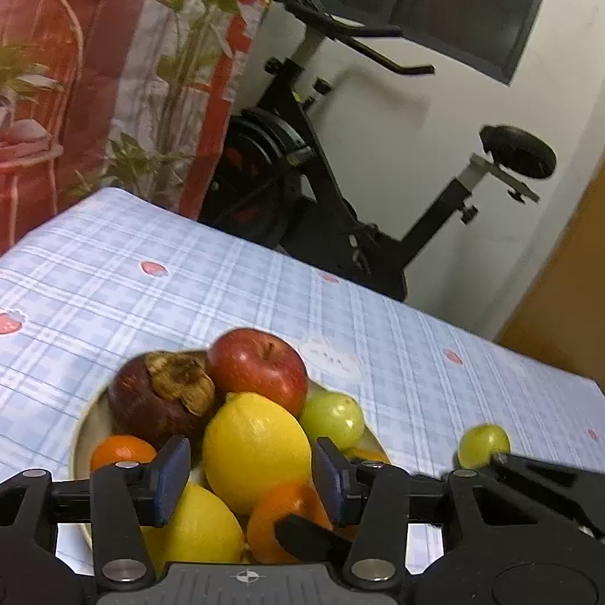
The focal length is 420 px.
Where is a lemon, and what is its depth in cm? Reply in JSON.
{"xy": [256, 450], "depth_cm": 19.7}
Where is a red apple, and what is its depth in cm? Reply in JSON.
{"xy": [259, 368], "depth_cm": 24.2}
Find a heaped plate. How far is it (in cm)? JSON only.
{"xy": [81, 433], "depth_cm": 20.8}
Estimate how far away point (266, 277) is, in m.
0.462
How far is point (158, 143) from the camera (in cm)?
93.8
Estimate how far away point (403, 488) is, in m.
0.089
